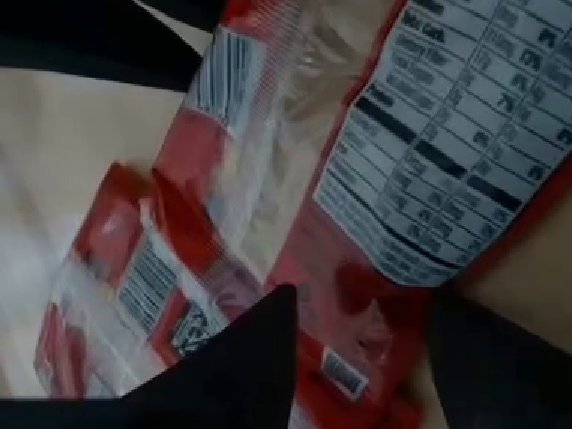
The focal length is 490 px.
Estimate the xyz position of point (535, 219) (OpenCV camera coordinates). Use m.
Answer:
(0.047, 0.001, 0.087)

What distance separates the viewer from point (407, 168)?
9.4cm

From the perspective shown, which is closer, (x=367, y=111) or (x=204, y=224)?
(x=367, y=111)

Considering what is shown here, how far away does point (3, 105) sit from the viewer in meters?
0.332

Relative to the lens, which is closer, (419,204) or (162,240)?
(419,204)

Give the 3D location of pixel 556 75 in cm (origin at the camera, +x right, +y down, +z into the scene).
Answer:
(4.5, -2.3, 7.8)

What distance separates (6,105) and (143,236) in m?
0.230

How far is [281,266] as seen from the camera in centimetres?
12.0

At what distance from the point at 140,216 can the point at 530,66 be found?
12.1 centimetres

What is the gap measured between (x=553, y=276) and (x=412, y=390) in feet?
0.138

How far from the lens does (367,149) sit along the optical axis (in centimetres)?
9.9

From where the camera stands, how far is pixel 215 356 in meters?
0.071

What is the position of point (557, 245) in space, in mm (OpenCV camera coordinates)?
(50, 6, 85)

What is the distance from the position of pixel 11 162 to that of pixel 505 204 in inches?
13.25

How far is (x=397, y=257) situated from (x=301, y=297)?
2.8 centimetres

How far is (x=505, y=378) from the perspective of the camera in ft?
0.220

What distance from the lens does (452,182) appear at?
0.090 m

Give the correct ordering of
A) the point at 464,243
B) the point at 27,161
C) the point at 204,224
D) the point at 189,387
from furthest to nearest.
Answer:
1. the point at 27,161
2. the point at 204,224
3. the point at 464,243
4. the point at 189,387

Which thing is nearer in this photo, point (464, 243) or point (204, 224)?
point (464, 243)

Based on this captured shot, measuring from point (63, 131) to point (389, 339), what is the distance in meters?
0.220

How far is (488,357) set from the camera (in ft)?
0.235

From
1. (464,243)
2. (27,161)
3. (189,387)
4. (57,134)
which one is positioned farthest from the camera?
(27,161)

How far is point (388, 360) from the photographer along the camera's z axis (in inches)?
4.14
